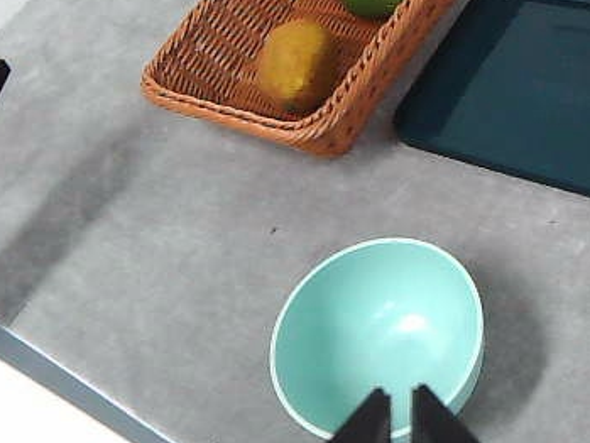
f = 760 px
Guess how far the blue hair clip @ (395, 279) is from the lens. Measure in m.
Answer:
No blue hair clip visible.
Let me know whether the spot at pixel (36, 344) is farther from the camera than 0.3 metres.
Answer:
Yes.
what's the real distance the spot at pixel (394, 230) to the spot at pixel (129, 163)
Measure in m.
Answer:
0.258 metres.
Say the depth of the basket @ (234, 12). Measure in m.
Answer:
0.644 metres.
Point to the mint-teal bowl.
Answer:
(376, 332)
